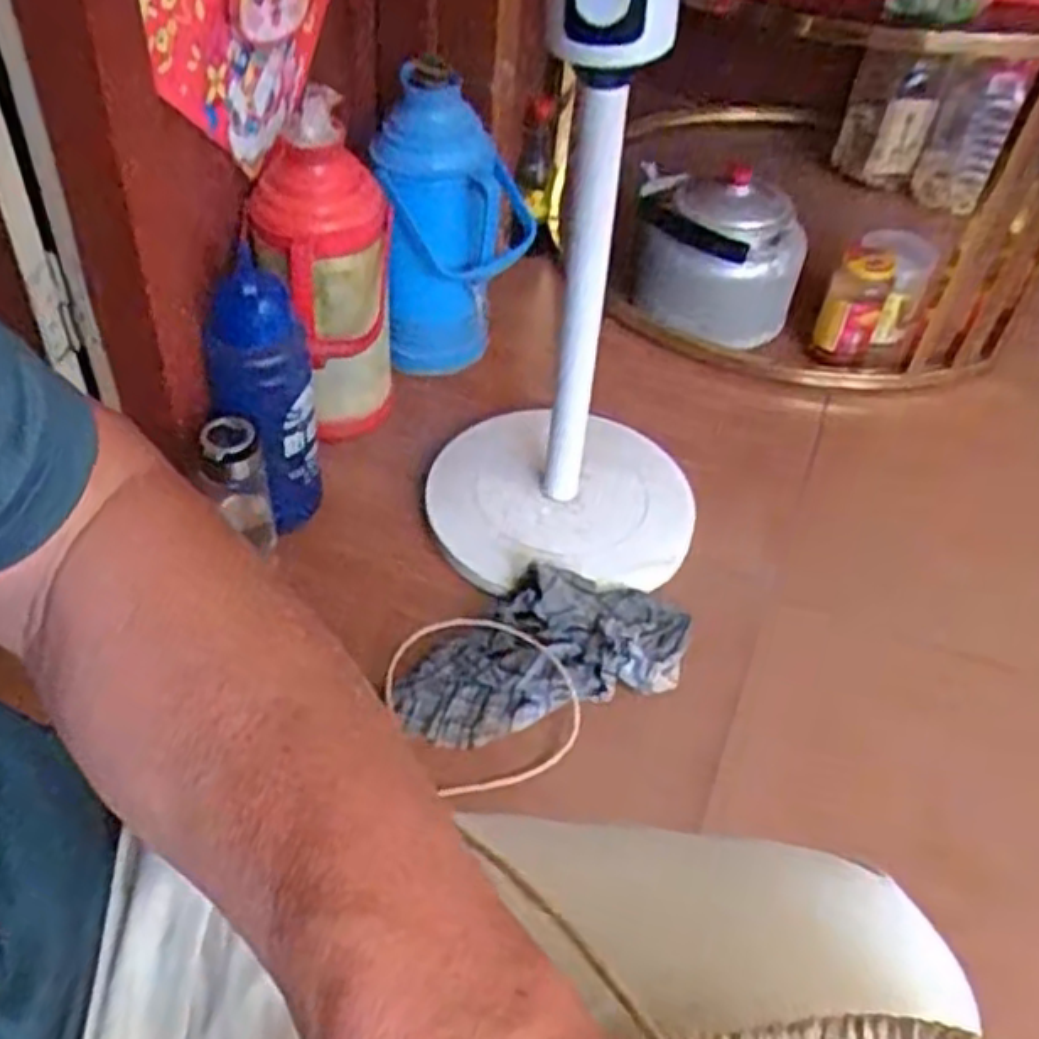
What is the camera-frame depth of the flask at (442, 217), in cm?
118.7
